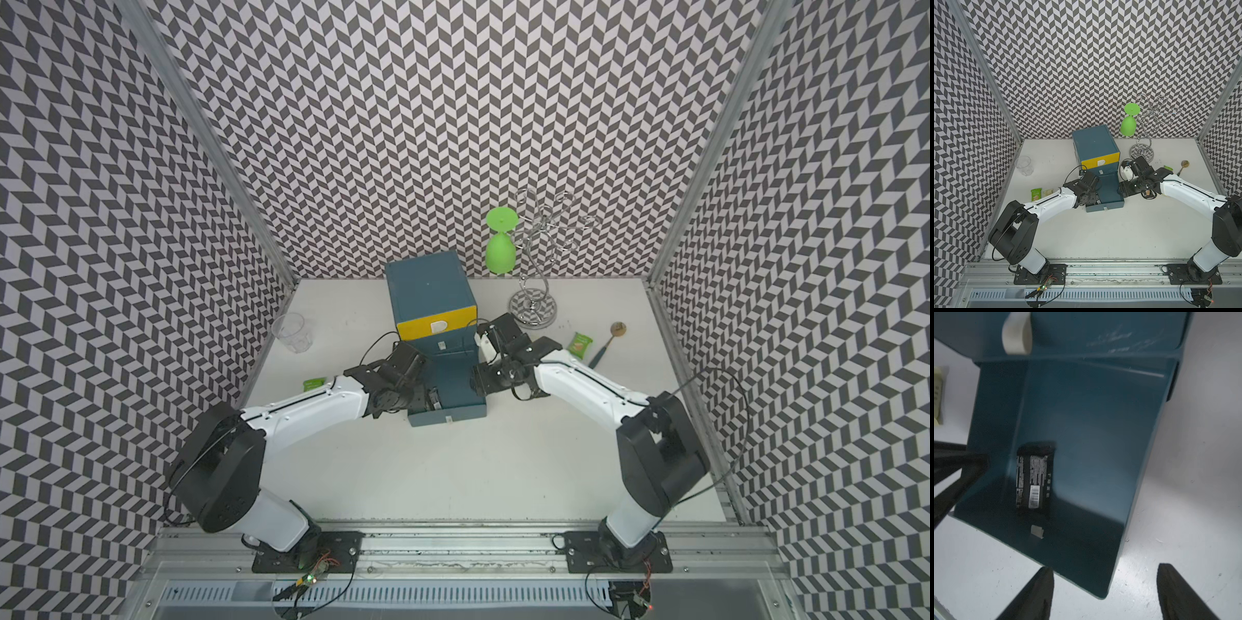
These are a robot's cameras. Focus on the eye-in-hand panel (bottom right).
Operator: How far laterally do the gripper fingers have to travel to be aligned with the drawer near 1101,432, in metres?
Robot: Best guess: 0.013 metres right.
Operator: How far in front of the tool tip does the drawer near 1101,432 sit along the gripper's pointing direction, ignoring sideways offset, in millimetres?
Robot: Roughly 136 millimetres.
